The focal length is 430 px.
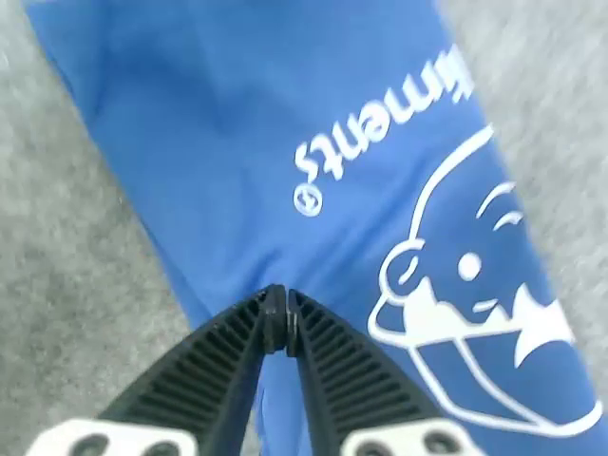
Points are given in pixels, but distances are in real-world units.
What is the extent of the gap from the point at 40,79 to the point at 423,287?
0.580 feet

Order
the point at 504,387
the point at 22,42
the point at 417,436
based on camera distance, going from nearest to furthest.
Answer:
the point at 417,436 < the point at 22,42 < the point at 504,387

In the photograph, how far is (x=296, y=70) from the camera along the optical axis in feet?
0.583

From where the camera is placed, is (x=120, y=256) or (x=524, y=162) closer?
(x=120, y=256)

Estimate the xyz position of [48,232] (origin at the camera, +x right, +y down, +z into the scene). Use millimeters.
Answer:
(-104, 1, 169)

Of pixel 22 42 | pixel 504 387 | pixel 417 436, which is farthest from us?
pixel 504 387

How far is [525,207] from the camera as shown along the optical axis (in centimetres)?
19.9

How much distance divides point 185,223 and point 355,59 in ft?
0.325

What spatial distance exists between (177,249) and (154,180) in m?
0.029

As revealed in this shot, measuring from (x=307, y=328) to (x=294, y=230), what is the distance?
7.1cm

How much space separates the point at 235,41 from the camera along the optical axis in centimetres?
17.3

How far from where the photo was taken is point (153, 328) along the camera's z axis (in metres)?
0.177

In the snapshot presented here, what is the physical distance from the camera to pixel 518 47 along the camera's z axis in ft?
0.637

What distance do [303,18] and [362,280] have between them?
0.112 m

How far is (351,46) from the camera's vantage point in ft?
0.595

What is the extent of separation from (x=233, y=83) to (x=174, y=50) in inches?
1.00

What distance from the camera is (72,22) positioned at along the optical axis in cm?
16.2

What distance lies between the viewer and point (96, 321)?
174 millimetres

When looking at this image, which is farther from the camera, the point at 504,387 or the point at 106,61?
the point at 504,387

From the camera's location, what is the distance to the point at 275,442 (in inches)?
7.20

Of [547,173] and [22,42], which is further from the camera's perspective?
[547,173]

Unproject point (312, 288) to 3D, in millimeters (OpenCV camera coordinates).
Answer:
(-1, 26, 183)

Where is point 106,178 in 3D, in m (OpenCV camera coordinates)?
(-0.083, -0.020, 0.171)
